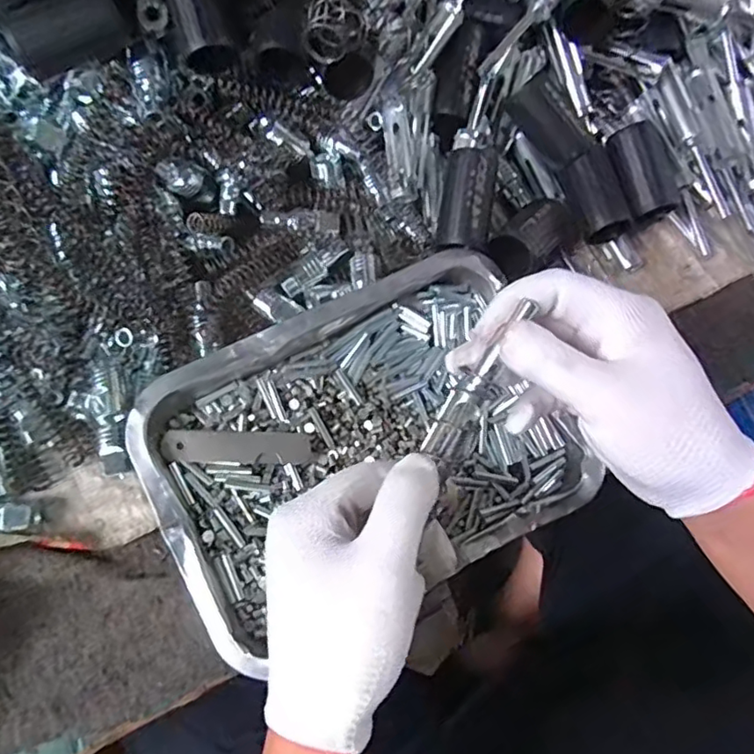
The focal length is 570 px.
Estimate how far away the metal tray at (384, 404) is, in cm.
35.1
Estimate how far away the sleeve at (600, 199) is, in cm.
39.7
